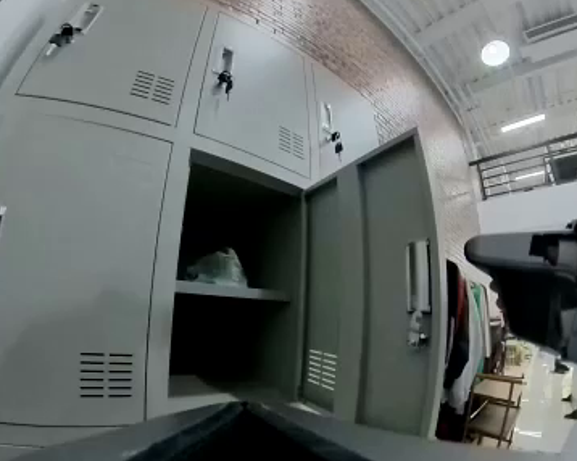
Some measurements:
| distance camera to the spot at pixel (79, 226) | 9.4 inches |
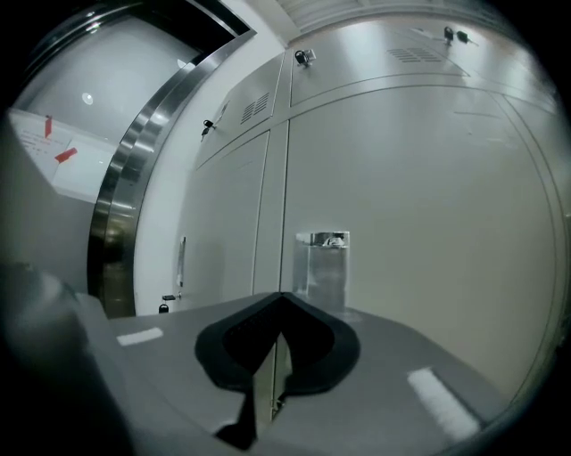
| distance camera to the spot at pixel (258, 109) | 7.9 inches |
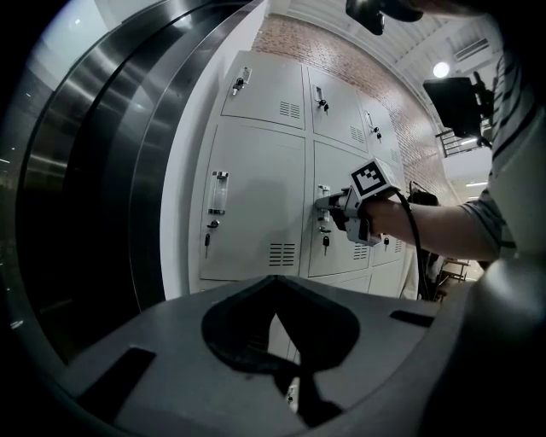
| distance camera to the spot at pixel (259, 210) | 12.5 inches |
